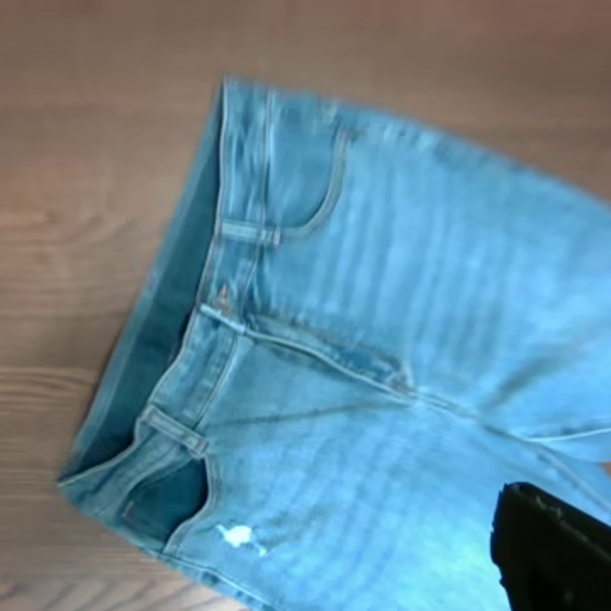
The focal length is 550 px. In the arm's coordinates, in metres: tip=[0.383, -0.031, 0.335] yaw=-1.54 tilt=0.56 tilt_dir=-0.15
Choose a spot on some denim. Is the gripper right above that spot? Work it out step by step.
Denim: pixel (421, 333)
Where the gripper would land: (183, 389)
Error right in the image ≈ 0.198 m
Error up in the image ≈ 0.048 m
Image right, in the arm's axes = (cos(yaw), sin(yaw)) = (cos(-1.54), sin(-1.54)) = (0.031, -1.000)
Image up, in the arm's axes = (-sin(yaw), cos(yaw)) = (1.000, 0.031)
Move = error right * image right + error up * image up = 0.198 * (0.031, -1.000) + 0.048 * (1.000, 0.031) = (0.054, -0.197) m
Goal = tip + move = (0.383, -0.031) + (0.054, -0.197) = (0.437, -0.228) m
Distance to move = sqrt(0.054^2 + (-0.197)^2) = 0.204 m
Lined up (within 0.02 m)? 0.204 >= 0.02, so no
